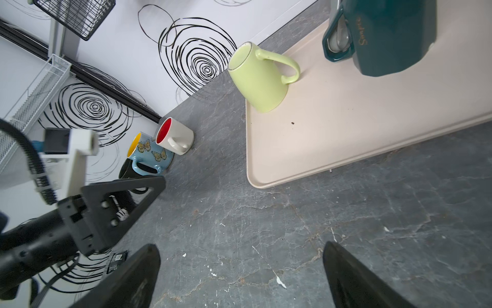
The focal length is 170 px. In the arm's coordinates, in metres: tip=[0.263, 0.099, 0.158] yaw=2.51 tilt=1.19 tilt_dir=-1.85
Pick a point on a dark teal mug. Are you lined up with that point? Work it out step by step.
Dark teal mug: at (392, 27)
Going straight down, the gripper lands at: (331, 264)
Error right in the image ≈ 0.138 m
Error up in the image ≈ 0.198 m
Image right, in the arm's axes = (cos(yaw), sin(yaw)) = (cos(2.51), sin(2.51)) = (-0.807, 0.590)
Image up, in the arm's axes = (-sin(yaw), cos(yaw)) = (-0.590, -0.807)
Move = error right × image right + error up × image up = 0.138 × (-0.807, 0.590) + 0.198 × (-0.590, -0.807) = (-0.228, -0.078) m
New position = tip + move = (0.263, 0.099) + (-0.228, -0.078) = (0.035, 0.021) m
Length of the move = √((-0.228)² + (-0.078)²) = 0.241 m
Lined up (within 0.02 m)? 0.241 ≥ 0.02, so no
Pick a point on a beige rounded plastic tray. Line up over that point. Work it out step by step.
Beige rounded plastic tray: at (346, 116)
Going straight down, the gripper lands at: (331, 264)
Error right in the image ≈ 0.066 m
Error up in the image ≈ 0.165 m
Image right, in the arm's axes = (cos(yaw), sin(yaw)) = (cos(2.51), sin(2.51)) = (-0.807, 0.590)
Image up, in the arm's axes = (-sin(yaw), cos(yaw)) = (-0.590, -0.807)
Move = error right × image right + error up × image up = 0.066 × (-0.807, 0.590) + 0.165 × (-0.590, -0.807) = (-0.151, -0.094) m
New position = tip + move = (0.263, 0.099) + (-0.151, -0.094) = (0.112, 0.005) m
Length of the move = √((-0.151)² + (-0.094)²) = 0.178 m
Lined up already (within 0.02 m)? 0.178 ≥ 0.02, so no
